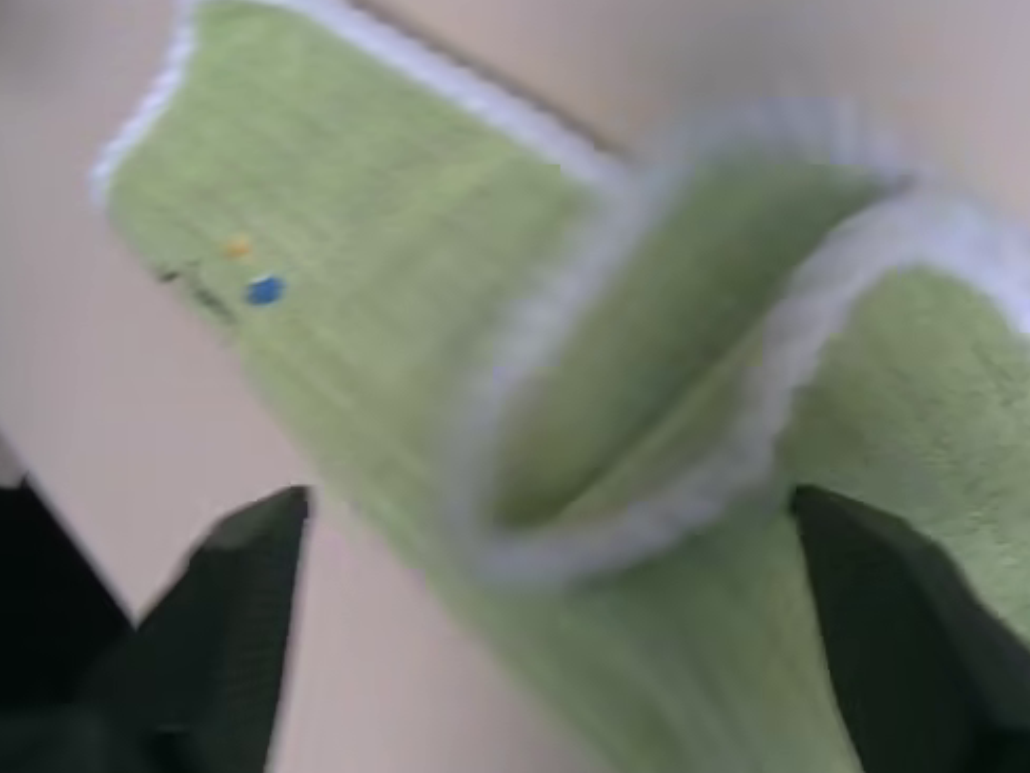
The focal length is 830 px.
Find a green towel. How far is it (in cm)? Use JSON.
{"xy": [565, 363], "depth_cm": 21.4}
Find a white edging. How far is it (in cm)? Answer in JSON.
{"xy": [485, 100], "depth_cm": 22.9}
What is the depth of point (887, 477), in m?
0.168
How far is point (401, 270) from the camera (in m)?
0.244
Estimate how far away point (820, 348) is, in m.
0.172
